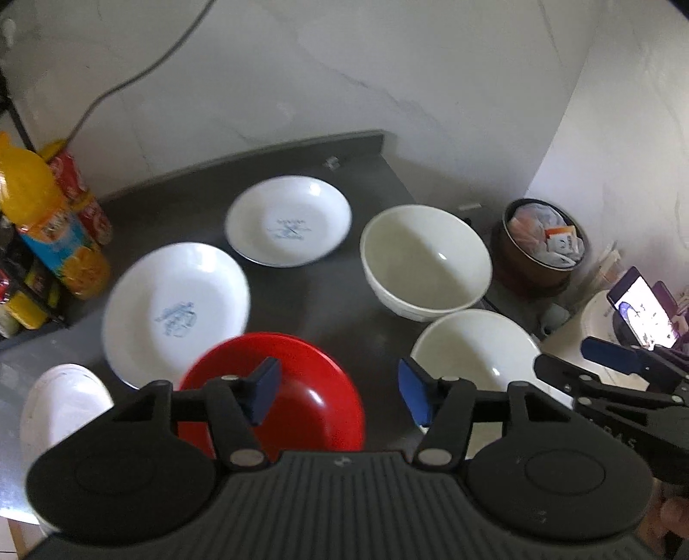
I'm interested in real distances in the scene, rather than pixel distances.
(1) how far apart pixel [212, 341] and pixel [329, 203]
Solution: 10.2 in
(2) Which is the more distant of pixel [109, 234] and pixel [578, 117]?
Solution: Pixel [578, 117]
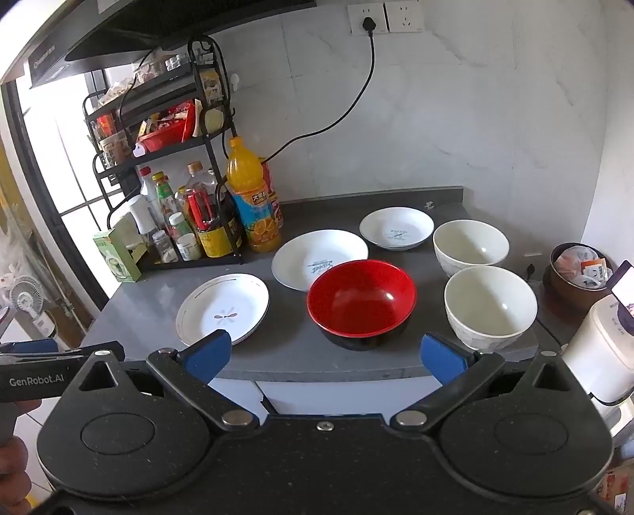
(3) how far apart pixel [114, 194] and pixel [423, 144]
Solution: 42.1 in
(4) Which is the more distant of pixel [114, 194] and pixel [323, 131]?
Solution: Pixel [114, 194]
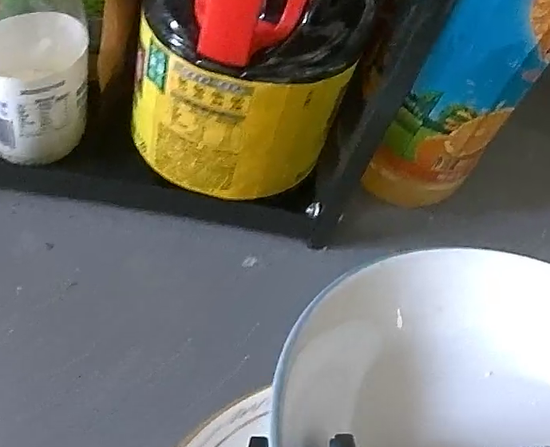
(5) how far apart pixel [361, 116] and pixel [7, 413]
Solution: 8.2 in
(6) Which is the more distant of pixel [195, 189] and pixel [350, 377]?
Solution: Pixel [195, 189]
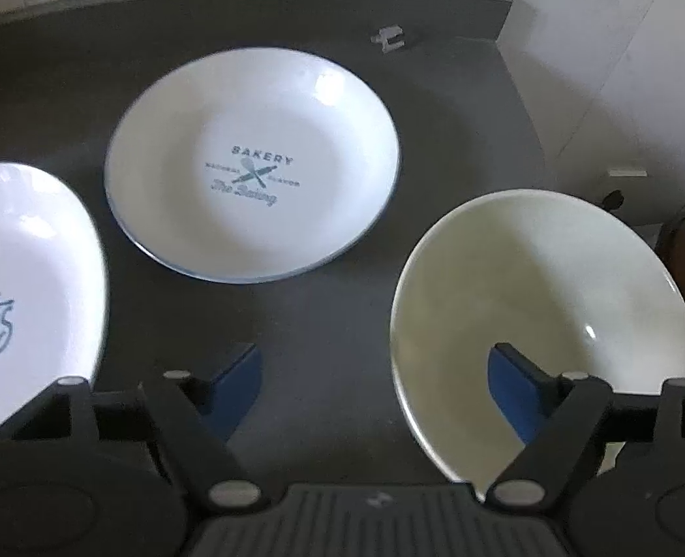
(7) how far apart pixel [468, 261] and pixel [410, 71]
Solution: 7.9 in
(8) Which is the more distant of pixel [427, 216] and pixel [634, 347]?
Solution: Pixel [427, 216]
